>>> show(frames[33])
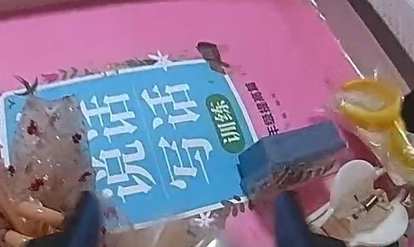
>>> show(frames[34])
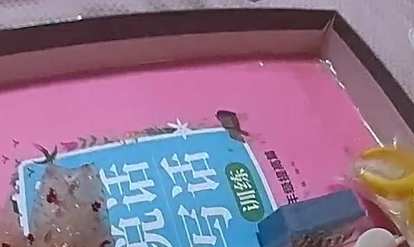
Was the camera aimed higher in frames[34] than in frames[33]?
yes

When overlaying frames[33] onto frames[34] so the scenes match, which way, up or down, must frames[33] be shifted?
down

